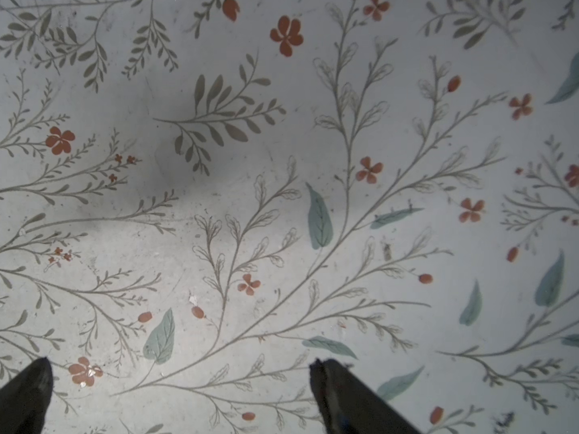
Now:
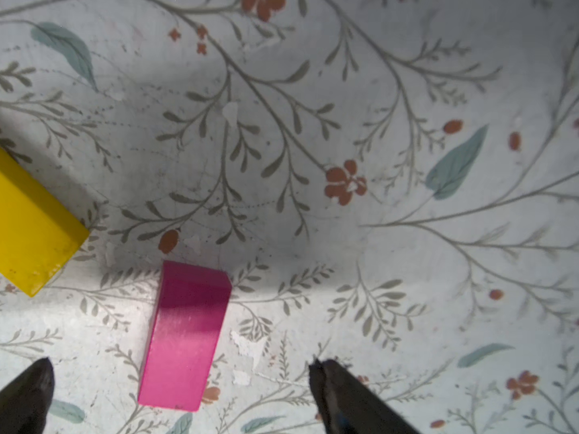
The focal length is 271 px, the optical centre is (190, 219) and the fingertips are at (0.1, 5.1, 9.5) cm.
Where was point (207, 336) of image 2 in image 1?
out of view
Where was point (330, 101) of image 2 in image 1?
[50, 327]
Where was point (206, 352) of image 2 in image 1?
out of view
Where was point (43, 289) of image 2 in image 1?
out of view
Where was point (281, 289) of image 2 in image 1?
out of view
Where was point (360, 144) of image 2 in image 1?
[83, 346]
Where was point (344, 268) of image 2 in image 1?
[113, 426]
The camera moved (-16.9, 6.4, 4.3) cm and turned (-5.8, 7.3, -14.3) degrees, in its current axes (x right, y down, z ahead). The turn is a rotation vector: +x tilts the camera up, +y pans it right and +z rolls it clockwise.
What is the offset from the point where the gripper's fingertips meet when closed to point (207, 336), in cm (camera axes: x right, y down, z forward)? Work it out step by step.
Match in image 1: out of view, so can't triangulate
Depth by eye: about 11.5 cm
Right of the camera: about 0.7 cm
Down from the camera: about 4.6 cm
From the fingertips = (right, down, depth) - fingertips = (0.7, 4.6, 11.5) - (0.1, 5.1, 9.5) = (0.6, -0.5, 2.0) cm
Between the fingers? no
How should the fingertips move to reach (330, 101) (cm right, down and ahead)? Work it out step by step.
Match in image 1: (50, 327)
Lens distortion: small
Corrected for the turn = (50, 327) rotated by (5.8, -7.3, 14.3) degrees = (-13, 260)
Shift in x = -13 - 330 = -343 px
Pixels from centre = -13 - 190 = -203 px
Depth = (focal length * move right - pixels from centre * move ahead) / shift = (271 * (-16.9) - (-203) * 4.3) / (-343) = (-4579.9 - (-872.9)) / (-343) = -3707 / (-343) = 10.8 cm
Right of the camera: about 5.6 cm
Down from the camera: about -4.4 cm
From the fingertips = (right, down, depth) - fingertips = (5.6, -4.4, 10.8) - (0.1, 5.1, 9.5) = (5.5, -9.5, 1.3) cm
Between the fingers? no
